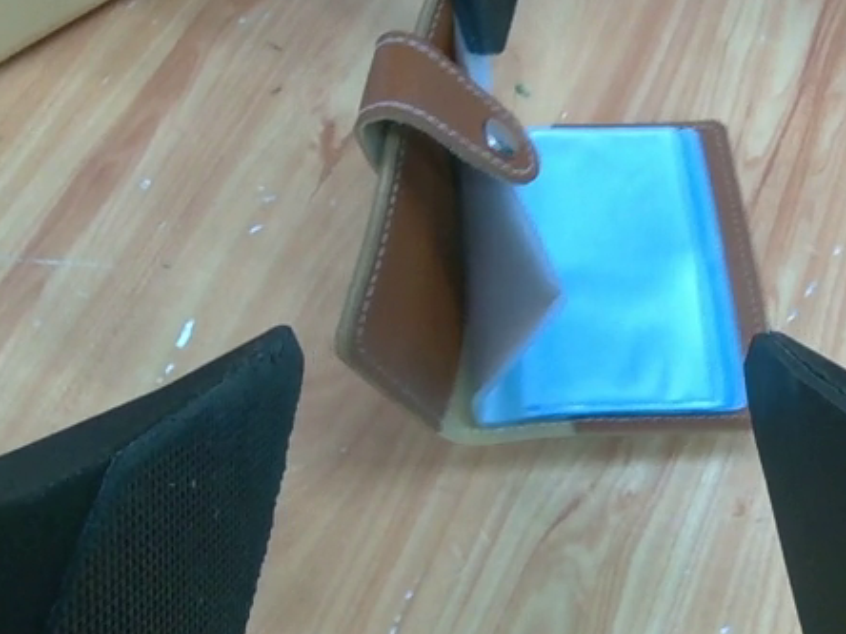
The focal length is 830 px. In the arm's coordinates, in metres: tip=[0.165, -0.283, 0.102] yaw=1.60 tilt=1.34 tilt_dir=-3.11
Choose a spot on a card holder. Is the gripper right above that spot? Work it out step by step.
Card holder: at (526, 288)
Where the gripper would land: (524, 436)
Gap right in the picture ≈ 0.000 m
Gap up in the picture ≈ 0.019 m
Picture right, in the arm's axes = (cos(yaw), sin(yaw)) = (cos(1.60), sin(1.60)) = (-0.029, 1.000)
Picture up, in the arm's axes = (-sin(yaw), cos(yaw)) = (-1.000, -0.029)
Move = gap right · picture right + gap up · picture up = 0.000 · (-0.029, 1.000) + 0.019 · (-1.000, -0.029) = (-0.019, -0.001) m
Goal = tip + move = (0.165, -0.283) + (-0.019, -0.001) = (0.146, -0.284) m
Length of the move = √((-0.019)² + (-0.001)²) = 0.019 m
Lined up (within 0.02 m)? 0.019 < 0.02, so yes
